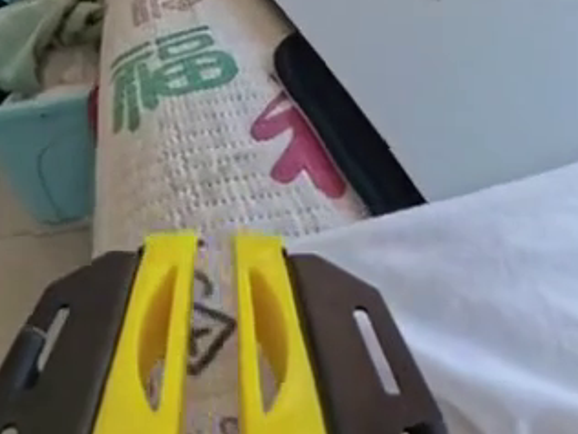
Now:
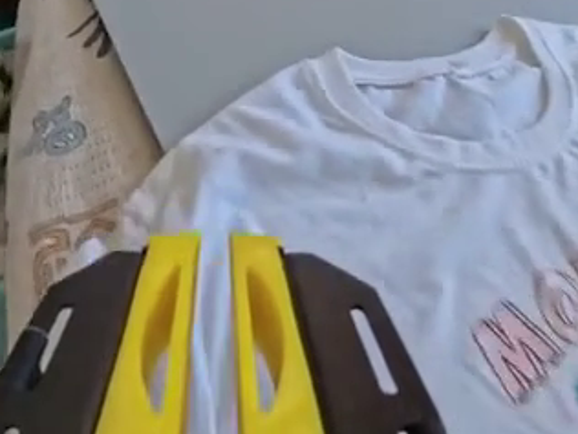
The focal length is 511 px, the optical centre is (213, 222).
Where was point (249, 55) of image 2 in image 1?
out of view
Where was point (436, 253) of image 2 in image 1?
out of view
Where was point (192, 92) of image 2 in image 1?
out of view
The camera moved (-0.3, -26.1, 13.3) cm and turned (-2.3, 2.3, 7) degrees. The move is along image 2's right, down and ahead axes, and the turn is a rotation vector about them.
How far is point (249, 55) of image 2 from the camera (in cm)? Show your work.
Same point in image 1: out of view, so can't triangulate
Estimated depth ≈ 42.2 cm
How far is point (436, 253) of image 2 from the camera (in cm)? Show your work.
Same point in image 1: out of view, so can't triangulate
Estimated depth ≈ 28.6 cm
